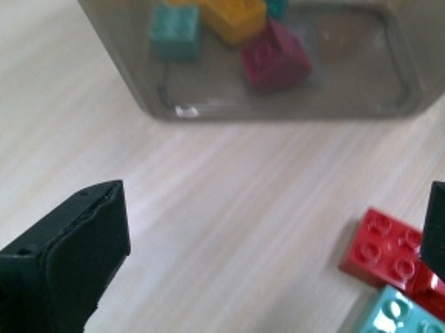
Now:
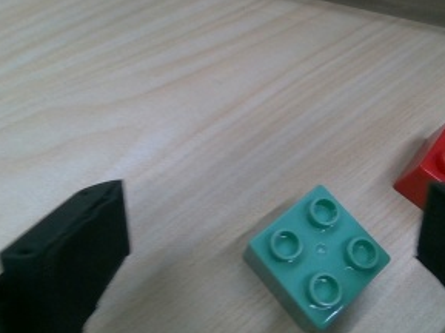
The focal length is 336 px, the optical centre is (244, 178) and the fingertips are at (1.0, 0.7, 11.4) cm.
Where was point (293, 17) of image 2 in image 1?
[239, 140]
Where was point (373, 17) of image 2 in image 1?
[301, 122]
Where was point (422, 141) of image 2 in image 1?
[355, 223]
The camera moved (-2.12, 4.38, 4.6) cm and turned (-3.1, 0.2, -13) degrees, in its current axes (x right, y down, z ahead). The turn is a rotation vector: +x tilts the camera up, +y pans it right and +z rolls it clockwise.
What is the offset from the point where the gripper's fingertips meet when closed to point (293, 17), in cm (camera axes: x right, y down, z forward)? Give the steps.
Same point in image 1: (239, 140)
Lens distortion: small
With the camera's turn undone = (239, 140) rotated by (3.1, -0.2, 13) degrees = (249, 121)
Disparity in y = 121 − 17 = 104 px
Pixels from centre = 121 − 178 = -57 px
Depth = (focal length × move down − pixels from centre × move ahead) / disparity = (336 × 4.38 − (-57) × 4.6) / 104 = (1471.68 − (-262.2)) / 104 = 1733.88 / 104 = 16.7 cm
Right of the camera = (x − centre x) × depth / focal length = (293 − 244) × 16.7 / 336 = 2.4 cm
Down from the camera = (y − centre y) × depth / focal length = (17 − 178) × 16.7 / 336 = -8.0 cm
From the fingertips = (right, down, depth) − fingertips = (2.4, -8.0, 16.7) − (1.0, 0.7, 11.4) = (1.4, -8.7, 5.3) cm
Between the fingers? no
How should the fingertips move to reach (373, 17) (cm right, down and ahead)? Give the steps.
Same point in image 1: (301, 122)
Lens distortion: small
With the camera's turn undone = (301, 122) rotated by (3.1, -0.2, 13) degrees = (314, 118)
Disparity in y = 118 − 17 = 101 px
Pixels from centre = 118 − 178 = -60 px
Depth = (focal length × move down − pixels from centre × move ahead) / disparity = (336 × 4.38 − (-60) × 4.6) / 101 = (1471.68 − (-276)) / 101 = 1747.68 / 101 = 17.3 cm
Right of the camera = (x − centre x) × depth / focal length = (373 − 244) × 17.3 / 336 = 6.6 cm
Down from the camera = (y − centre y) × depth / focal length = (17 − 178) × 17.3 / 336 = -8.3 cm
From the fingertips = (right, down, depth) − fingertips = (6.6, -8.3, 17.3) − (1.0, 0.7, 11.4) = (5.6, -9.0, 5.9) cm
Between the fingers? no
